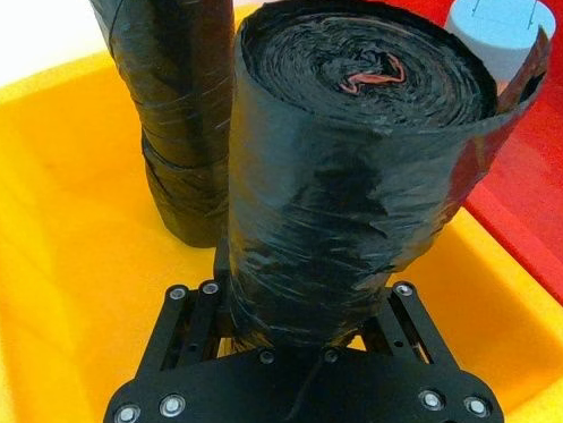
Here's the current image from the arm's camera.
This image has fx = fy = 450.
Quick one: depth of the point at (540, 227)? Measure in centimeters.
Looks like 24.9 centimeters.
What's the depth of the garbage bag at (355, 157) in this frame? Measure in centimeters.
Roughly 7.0 centimeters.
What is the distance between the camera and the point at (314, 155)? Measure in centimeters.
7.2 centimeters from the camera.
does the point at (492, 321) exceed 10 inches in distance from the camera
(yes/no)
no
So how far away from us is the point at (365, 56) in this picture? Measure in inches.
I'd estimate 3.5 inches.
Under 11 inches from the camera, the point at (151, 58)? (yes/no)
yes
